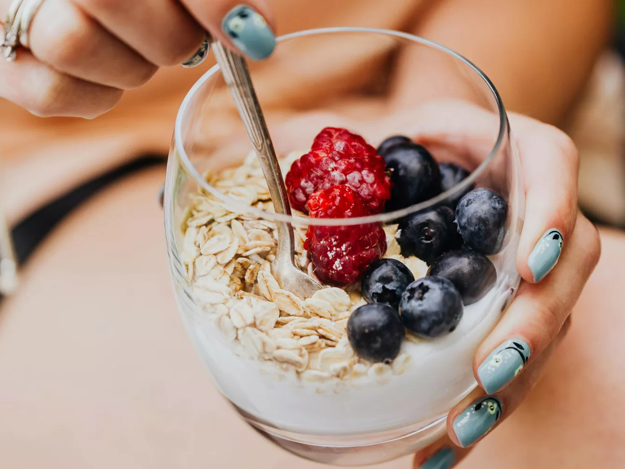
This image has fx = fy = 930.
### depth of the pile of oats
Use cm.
22.7

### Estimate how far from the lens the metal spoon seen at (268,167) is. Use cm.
23.0

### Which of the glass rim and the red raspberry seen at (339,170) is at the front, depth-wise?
glass rim

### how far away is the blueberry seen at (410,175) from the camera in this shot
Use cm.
25.3

